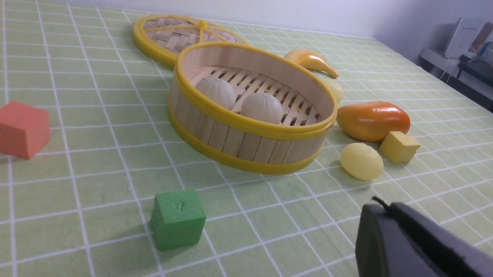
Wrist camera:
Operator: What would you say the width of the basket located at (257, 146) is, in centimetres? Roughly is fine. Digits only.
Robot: 19
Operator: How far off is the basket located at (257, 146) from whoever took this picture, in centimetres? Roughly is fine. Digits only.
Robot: 38
